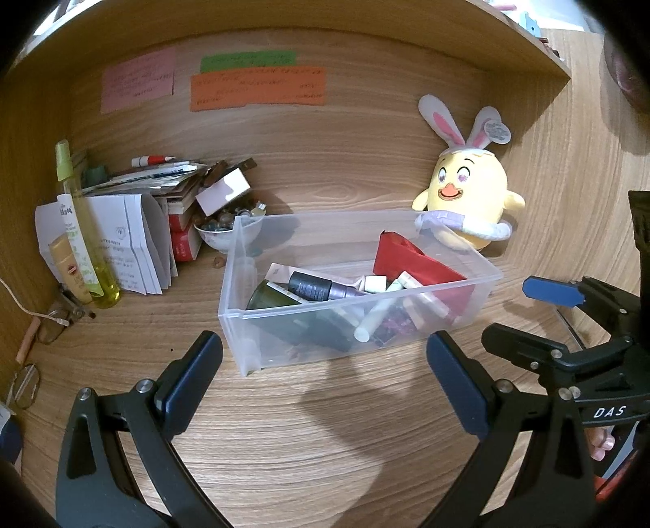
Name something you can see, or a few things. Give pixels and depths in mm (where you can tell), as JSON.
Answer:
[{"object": "small bowl", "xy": [222, 240], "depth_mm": 312}, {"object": "dark bottle", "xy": [309, 286], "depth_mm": 259}, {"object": "yellow spray bottle", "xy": [81, 228]}, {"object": "yellow chick plush", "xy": [467, 195], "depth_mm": 323}, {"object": "clear plastic bin", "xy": [284, 329]}, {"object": "red pouch", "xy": [410, 264], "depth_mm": 267}]

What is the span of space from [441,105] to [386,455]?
0.482m

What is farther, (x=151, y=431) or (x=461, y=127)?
(x=461, y=127)

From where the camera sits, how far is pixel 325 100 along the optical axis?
332 mm

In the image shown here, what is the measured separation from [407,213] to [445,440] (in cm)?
28.2

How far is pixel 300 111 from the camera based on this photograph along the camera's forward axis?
33.5 centimetres

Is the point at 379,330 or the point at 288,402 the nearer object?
the point at 288,402

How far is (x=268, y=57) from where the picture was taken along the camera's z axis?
27.3cm

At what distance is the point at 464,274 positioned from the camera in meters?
0.264

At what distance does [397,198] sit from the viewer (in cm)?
45.2

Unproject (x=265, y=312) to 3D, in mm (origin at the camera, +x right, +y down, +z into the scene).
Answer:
(-39, 33, 158)

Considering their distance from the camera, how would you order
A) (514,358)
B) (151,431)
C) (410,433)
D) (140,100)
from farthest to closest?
(140,100), (410,433), (514,358), (151,431)

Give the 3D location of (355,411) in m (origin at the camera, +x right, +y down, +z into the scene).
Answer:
(0.024, 0.117, 0.172)

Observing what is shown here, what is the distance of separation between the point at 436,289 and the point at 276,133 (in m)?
0.319

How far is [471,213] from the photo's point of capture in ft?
1.053

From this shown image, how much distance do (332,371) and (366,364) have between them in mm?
31

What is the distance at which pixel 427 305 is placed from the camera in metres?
0.199

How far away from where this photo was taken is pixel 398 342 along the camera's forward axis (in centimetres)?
22.5
